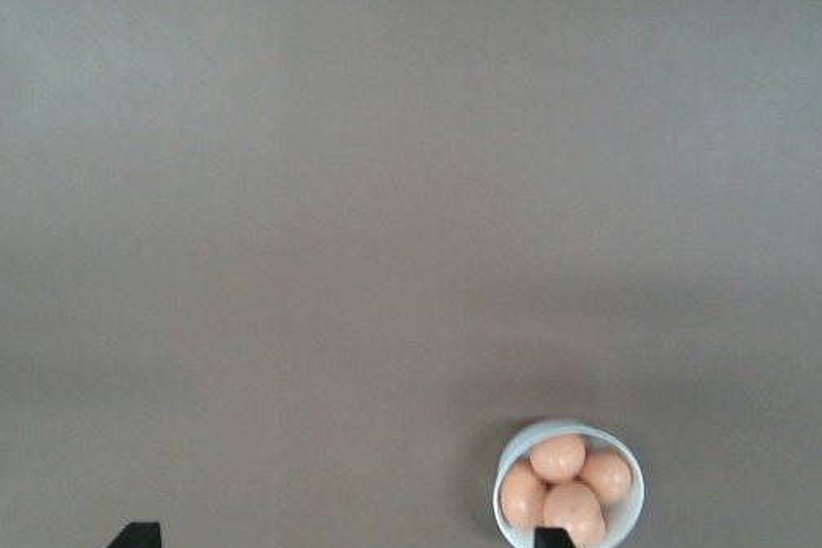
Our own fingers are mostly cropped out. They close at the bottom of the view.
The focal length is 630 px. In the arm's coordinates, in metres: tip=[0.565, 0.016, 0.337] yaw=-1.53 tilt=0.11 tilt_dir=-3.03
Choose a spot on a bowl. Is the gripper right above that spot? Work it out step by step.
Bowl: at (509, 473)
Going straight down, the gripper lands at: (373, 288)
Error right in the picture ≈ 0.105 m
Error up in the picture ≈ -0.145 m
Picture right, in the arm's axes = (cos(yaw), sin(yaw)) = (cos(-1.53), sin(-1.53)) = (0.041, -0.999)
Picture up, in the arm's axes = (-sin(yaw), cos(yaw)) = (0.999, 0.041)
Move = error right * picture right + error up * picture up = 0.105 * (0.041, -0.999) + (-0.145) * (0.999, 0.041) = (-0.141, -0.111) m
Goal = tip + move = (0.565, 0.016) + (-0.141, -0.111) = (0.424, -0.095) m
Length of the move = sqrt((-0.141)^2 + (-0.111)^2) = 0.179 m
Lined up (within 0.02 m)? 0.179 >= 0.02, so no
